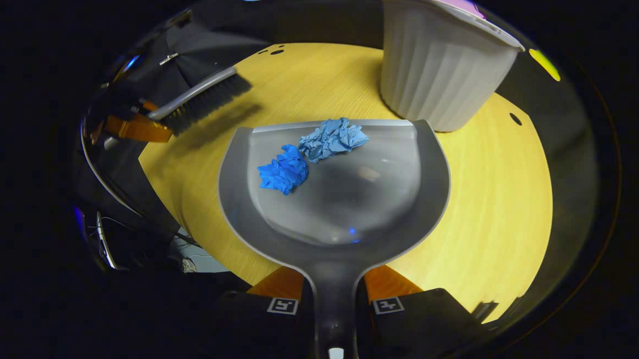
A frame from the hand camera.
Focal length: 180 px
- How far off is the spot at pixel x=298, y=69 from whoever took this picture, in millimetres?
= 304
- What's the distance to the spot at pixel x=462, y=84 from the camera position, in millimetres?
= 106
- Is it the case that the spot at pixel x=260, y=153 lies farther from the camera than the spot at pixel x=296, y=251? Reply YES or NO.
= YES
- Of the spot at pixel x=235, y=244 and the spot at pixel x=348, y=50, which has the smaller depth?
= spot at pixel x=235, y=244
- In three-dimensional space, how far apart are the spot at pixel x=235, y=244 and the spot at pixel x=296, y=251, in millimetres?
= 87
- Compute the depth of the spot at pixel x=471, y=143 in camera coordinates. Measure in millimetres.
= 174
